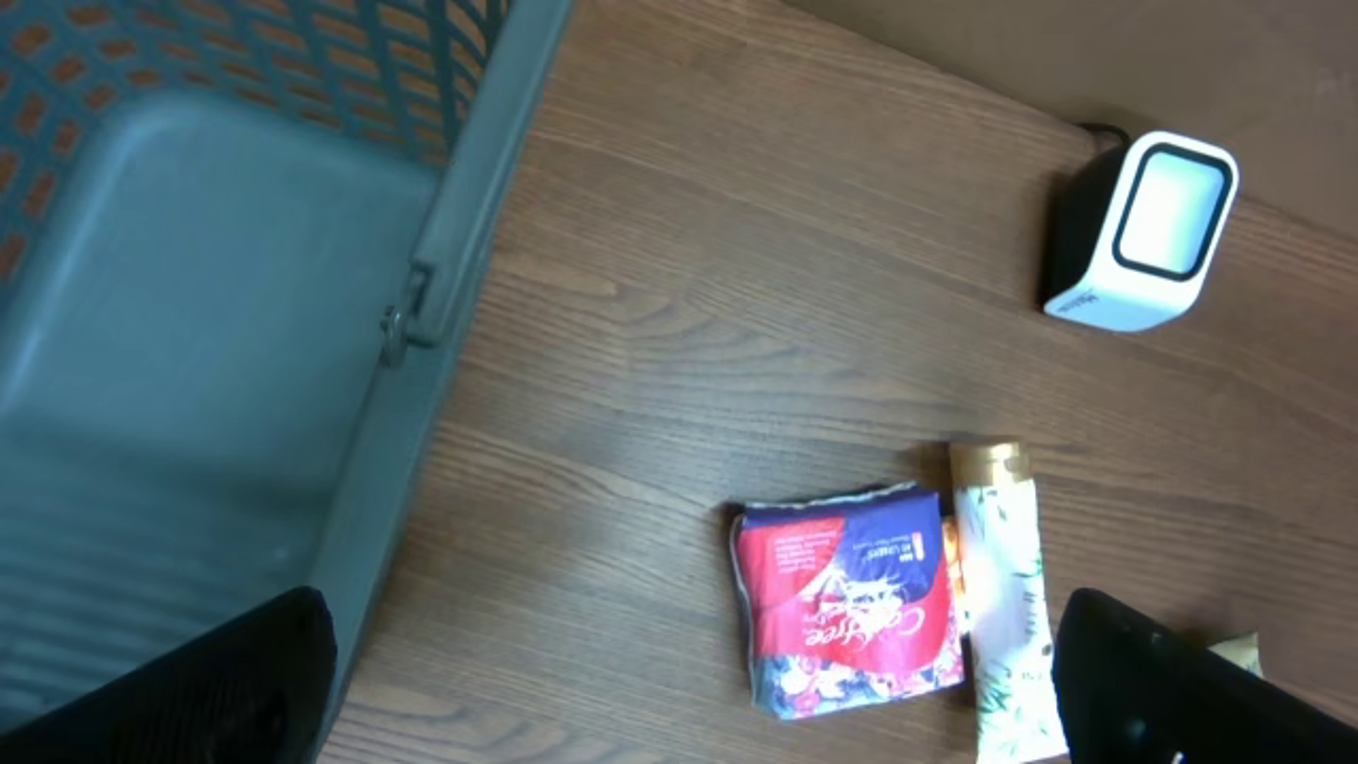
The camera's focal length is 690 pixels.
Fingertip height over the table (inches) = 14.2
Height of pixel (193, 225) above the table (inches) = 1.1
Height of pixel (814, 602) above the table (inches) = 2.3
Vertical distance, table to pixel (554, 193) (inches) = 0.0
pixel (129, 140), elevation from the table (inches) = 1.3
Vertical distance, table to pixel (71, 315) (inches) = 1.1
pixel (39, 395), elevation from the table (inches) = 1.1
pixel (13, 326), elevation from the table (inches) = 1.3
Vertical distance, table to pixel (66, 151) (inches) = 2.2
